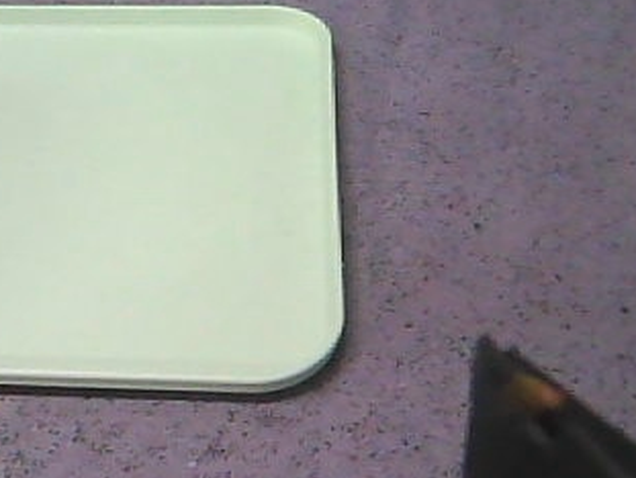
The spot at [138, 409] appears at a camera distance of 0.364 m.
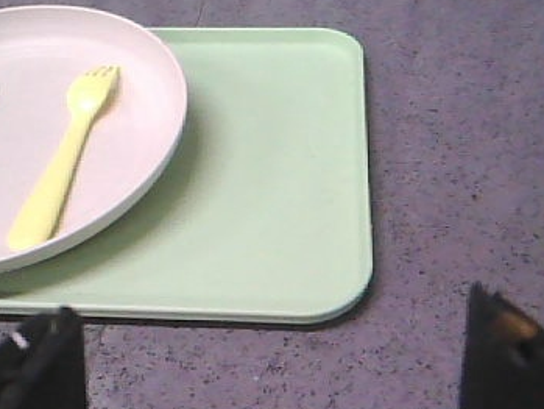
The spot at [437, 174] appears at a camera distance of 0.448 m.
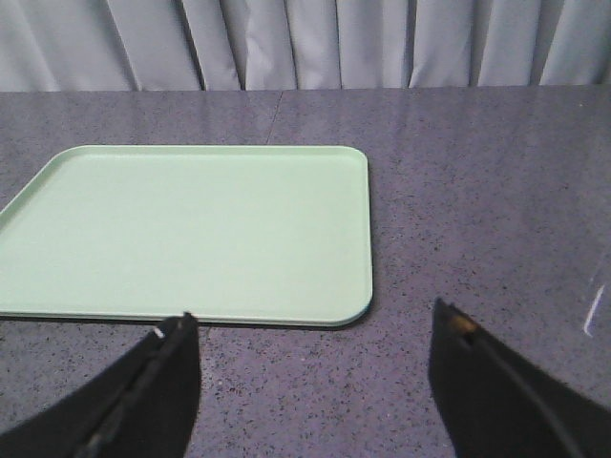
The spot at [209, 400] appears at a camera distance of 0.324 m.
